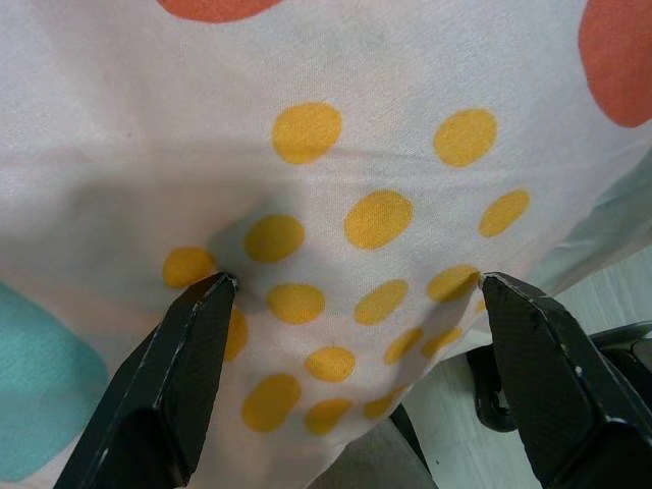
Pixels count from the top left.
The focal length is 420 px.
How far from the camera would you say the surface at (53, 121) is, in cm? 8.0 cm
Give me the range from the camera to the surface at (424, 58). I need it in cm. 8.3 cm
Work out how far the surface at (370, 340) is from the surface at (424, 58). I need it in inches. 2.9 in
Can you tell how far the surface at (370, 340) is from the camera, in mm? 118 mm
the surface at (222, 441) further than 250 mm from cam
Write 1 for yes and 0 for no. 0
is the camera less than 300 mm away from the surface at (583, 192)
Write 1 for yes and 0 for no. 1
